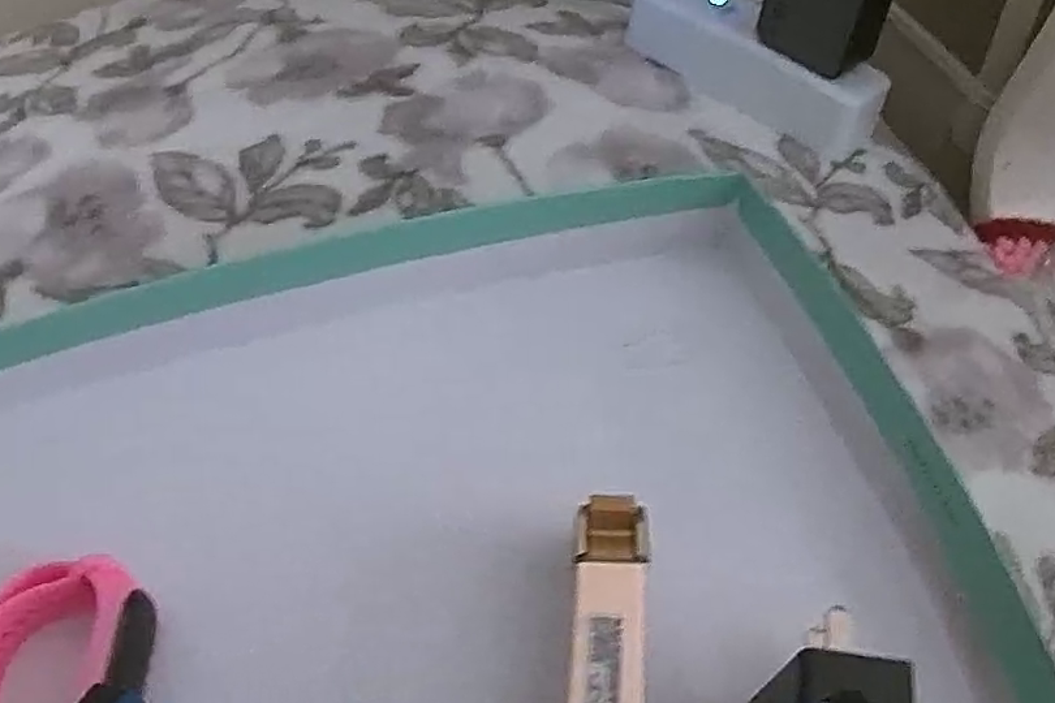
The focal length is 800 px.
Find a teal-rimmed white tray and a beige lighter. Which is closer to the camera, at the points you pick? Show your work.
Teal-rimmed white tray: pixel (951, 507), depth ≈ 17.8 cm
Beige lighter: pixel (602, 689), depth ≈ 15.7 cm
Comparison: 15.7 < 17.8
Closer: beige lighter
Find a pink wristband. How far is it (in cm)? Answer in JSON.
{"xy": [33, 663], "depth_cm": 17.9}
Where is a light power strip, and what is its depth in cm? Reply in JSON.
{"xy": [756, 70], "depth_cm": 29.0}
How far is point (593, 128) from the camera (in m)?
0.294
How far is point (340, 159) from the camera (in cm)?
28.4
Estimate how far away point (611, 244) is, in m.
0.243
